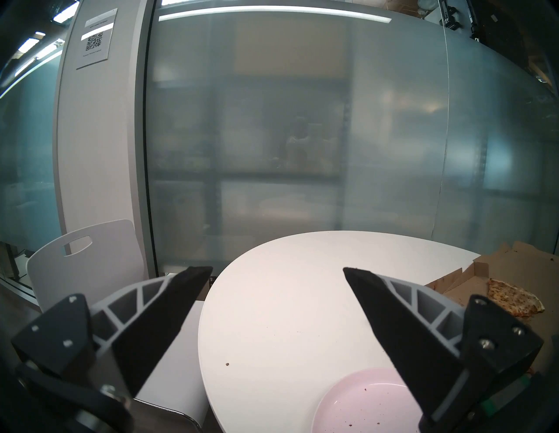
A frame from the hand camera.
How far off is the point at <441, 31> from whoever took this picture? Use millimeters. ~736 millimeters.
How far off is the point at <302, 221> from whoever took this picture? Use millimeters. ~975 millimeters.
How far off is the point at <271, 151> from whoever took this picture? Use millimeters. ~909 millimeters.
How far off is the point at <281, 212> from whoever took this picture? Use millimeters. ~969 millimeters.
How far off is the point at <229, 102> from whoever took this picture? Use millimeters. ~865 millimeters.
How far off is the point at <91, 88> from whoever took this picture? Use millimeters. ~778 millimeters.
